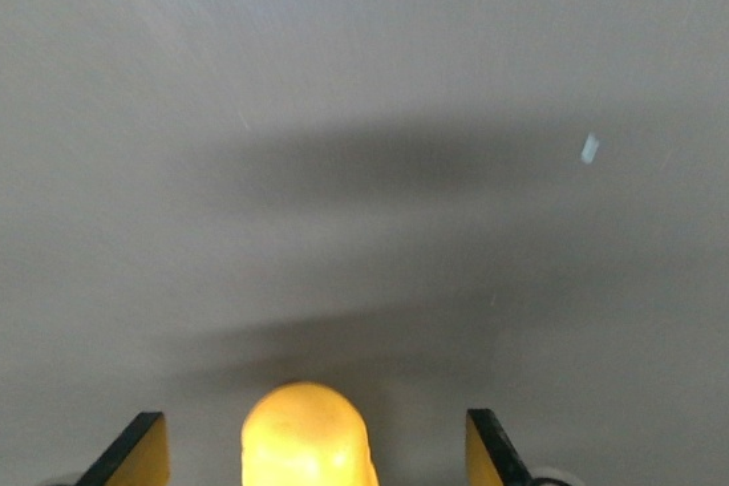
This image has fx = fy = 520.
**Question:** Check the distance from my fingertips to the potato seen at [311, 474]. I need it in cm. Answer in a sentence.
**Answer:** The potato seen at [311, 474] is 4.0 cm away.

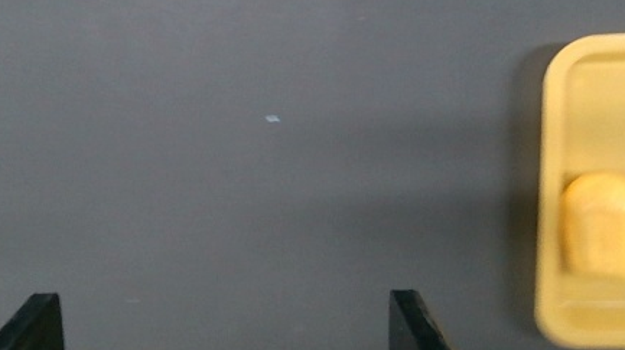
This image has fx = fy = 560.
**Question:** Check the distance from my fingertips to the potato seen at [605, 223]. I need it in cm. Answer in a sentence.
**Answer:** The potato seen at [605, 223] is 38.7 cm away.

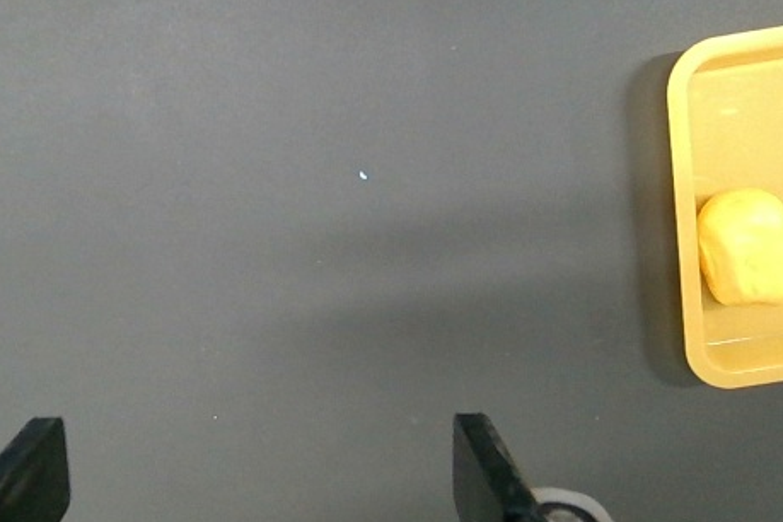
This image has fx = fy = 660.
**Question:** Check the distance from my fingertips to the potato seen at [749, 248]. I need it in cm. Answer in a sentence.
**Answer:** The potato seen at [749, 248] is 44.4 cm away.

